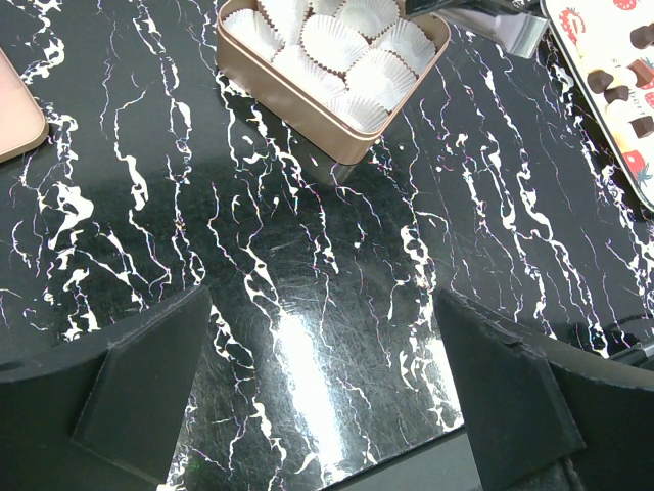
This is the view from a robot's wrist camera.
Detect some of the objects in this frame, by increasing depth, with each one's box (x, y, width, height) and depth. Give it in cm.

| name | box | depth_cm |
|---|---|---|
| rose gold lid | [0, 49, 48, 113] | 33.3 |
| rose gold tin box | [217, 0, 234, 165] | 38.1 |
| white paper baking cup | [272, 45, 74, 59] | 39.2 |
| white paper baking cup | [224, 9, 58, 52] | 39.5 |
| white paper baking cup | [326, 91, 62, 42] | 40.6 |
| white paper baking cup | [300, 14, 69, 60] | 40.8 |
| white paper baking cup | [345, 49, 72, 62] | 41.4 |
| white paper baking cup | [372, 19, 64, 56] | 43.5 |
| chocolate candy | [605, 99, 27, 25] | 53.0 |
| chocolate candy | [604, 85, 25, 19] | 53.6 |
| chocolate candy | [587, 70, 27, 24] | 53.6 |
| chocolate candy | [608, 66, 30, 23] | 54.6 |
| chocolate candy | [581, 52, 29, 22] | 55.2 |
| strawberry print tray | [542, 0, 112, 211] | 56.5 |

